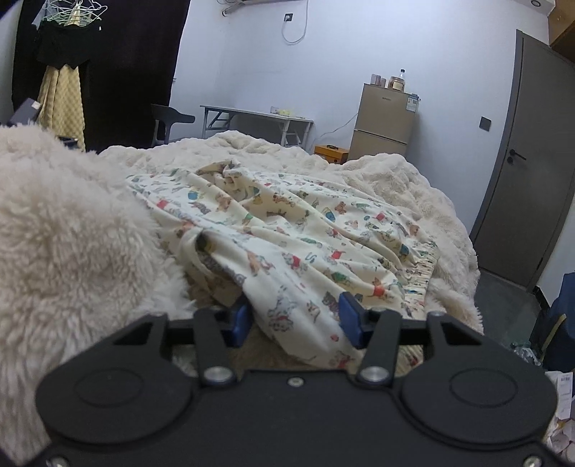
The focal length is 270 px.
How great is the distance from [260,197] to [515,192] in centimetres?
222.8

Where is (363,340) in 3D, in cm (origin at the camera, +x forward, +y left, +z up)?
(8.7, -2.3, -3.8)

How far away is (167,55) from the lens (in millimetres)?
1837

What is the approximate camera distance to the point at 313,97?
214.7 centimetres

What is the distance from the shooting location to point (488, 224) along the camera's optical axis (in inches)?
69.88

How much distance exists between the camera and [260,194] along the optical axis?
0.30 meters

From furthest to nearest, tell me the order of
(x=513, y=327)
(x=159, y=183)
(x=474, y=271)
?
1. (x=513, y=327)
2. (x=474, y=271)
3. (x=159, y=183)

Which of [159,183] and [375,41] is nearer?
[159,183]

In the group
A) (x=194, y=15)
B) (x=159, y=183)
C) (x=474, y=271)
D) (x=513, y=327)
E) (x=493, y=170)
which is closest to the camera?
(x=159, y=183)

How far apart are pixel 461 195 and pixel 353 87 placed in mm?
1265

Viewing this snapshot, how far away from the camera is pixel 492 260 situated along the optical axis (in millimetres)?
1818

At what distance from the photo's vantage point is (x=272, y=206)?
299 millimetres

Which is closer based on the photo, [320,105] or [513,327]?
[513,327]

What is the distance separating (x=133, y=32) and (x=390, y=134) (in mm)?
2226

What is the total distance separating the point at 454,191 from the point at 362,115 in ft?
3.18

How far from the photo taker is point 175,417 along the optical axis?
0.04m

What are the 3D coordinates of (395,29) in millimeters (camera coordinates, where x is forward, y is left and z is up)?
(1643, -815, 1716)

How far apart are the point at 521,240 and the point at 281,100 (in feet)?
8.17

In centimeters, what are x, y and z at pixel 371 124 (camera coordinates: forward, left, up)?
(161.6, -48.2, 72.4)

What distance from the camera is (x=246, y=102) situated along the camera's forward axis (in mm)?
2447

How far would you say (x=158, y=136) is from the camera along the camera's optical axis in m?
1.88

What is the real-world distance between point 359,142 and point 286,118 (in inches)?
23.27
